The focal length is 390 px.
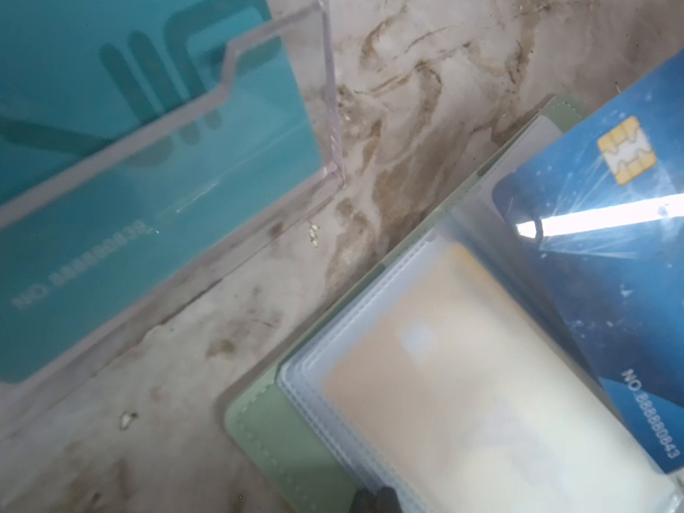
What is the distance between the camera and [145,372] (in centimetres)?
9.8

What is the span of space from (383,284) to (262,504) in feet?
0.197

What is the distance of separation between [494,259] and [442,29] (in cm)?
8.8

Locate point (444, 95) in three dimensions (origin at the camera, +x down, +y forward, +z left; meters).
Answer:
(-0.053, 0.141, -0.037)

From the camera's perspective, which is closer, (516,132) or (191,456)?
(191,456)

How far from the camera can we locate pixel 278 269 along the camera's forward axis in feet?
0.366

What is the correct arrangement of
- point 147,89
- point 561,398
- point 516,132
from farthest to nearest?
1. point 516,132
2. point 561,398
3. point 147,89

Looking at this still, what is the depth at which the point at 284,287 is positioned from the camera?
110mm

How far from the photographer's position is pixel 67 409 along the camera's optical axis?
0.093m

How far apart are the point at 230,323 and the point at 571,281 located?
89mm

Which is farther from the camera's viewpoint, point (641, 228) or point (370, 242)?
point (370, 242)

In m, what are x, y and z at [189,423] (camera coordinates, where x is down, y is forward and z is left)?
(0.038, 0.096, 0.037)

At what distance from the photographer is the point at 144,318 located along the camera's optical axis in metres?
0.101

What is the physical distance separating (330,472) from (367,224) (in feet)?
0.216

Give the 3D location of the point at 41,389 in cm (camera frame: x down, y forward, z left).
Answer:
(2.9, 9.3, 6.8)

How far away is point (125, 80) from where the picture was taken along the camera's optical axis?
80mm

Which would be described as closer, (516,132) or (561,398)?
(561,398)

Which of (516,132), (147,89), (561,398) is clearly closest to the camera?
(147,89)

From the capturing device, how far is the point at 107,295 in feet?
0.296

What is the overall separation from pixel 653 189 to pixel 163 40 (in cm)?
10.9

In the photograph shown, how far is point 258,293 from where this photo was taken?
108mm

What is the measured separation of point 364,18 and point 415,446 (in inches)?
5.23

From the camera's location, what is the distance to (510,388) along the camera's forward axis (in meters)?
0.104
